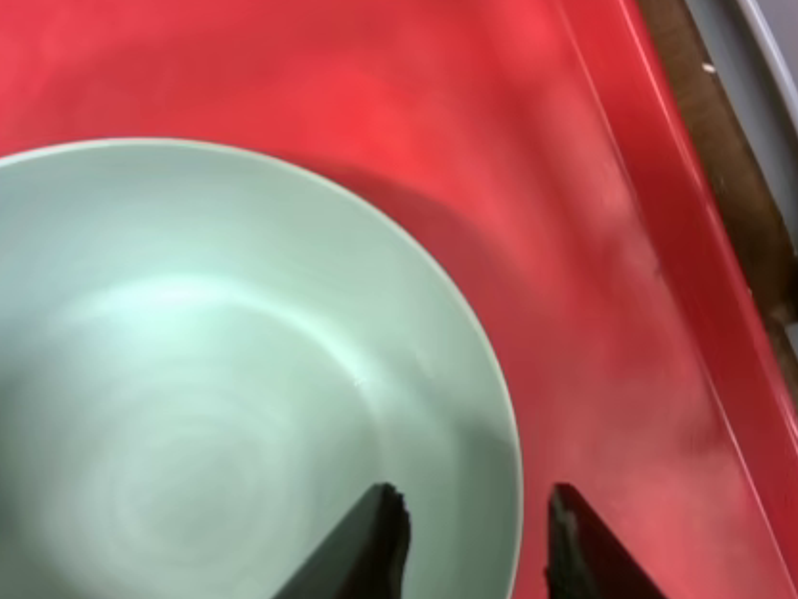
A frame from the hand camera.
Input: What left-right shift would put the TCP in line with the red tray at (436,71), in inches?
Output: left by 0.4 inches
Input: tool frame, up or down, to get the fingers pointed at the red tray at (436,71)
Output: up
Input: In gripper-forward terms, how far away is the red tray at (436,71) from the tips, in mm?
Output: 110 millimetres
